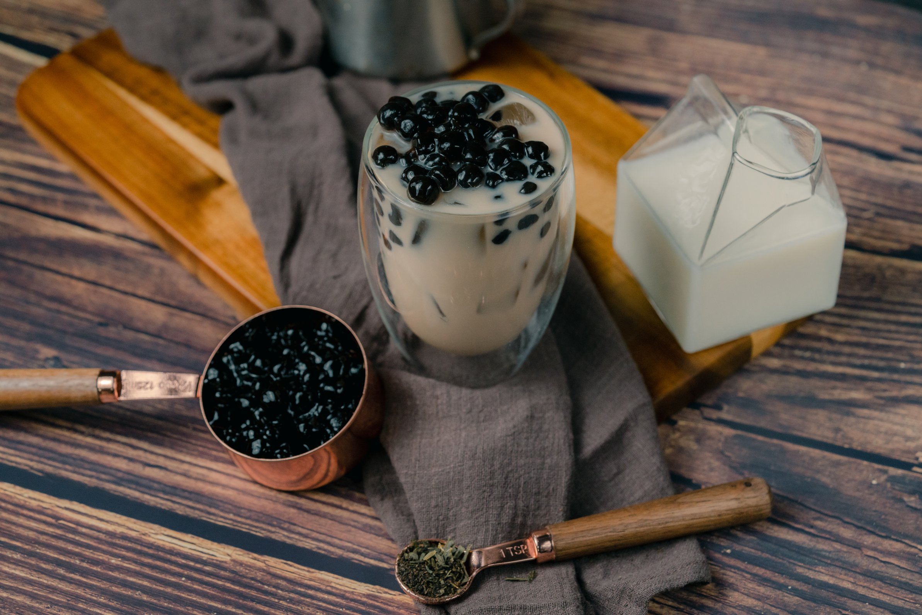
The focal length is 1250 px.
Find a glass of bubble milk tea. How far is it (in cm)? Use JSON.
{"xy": [466, 225], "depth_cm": 46.0}
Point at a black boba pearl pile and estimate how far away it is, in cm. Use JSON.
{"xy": [456, 146], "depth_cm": 46.6}
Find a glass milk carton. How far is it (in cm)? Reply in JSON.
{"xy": [730, 218], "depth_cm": 50.2}
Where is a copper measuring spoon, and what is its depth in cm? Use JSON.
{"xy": [620, 528], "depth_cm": 47.9}
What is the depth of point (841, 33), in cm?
67.9
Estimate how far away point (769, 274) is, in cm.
51.5
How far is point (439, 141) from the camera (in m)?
0.468
